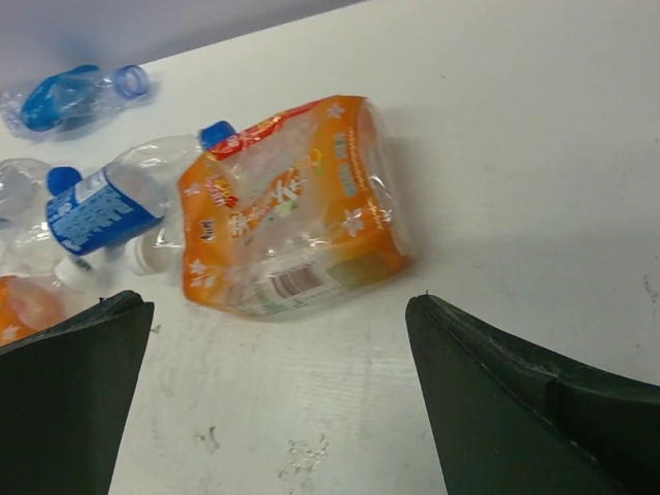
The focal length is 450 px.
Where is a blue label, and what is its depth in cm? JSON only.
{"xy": [97, 219], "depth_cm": 35.0}
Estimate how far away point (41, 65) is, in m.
0.512
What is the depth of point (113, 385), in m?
0.121
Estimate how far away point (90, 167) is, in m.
0.456
